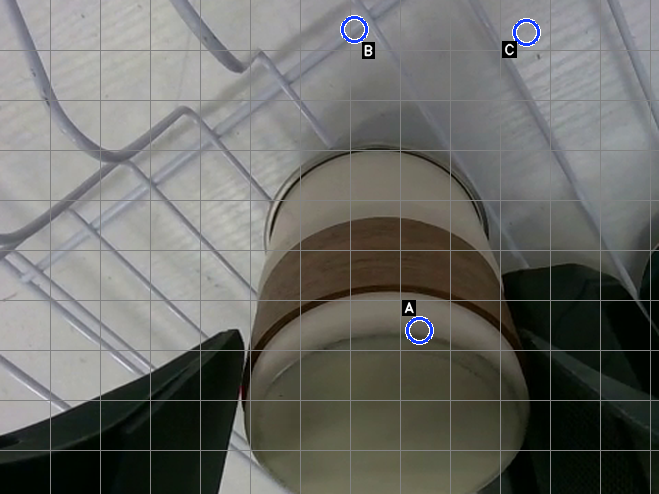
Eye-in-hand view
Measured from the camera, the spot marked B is 0.177 m away.
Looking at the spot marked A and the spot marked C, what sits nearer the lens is the spot marked A.
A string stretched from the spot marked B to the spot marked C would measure 0.055 m.
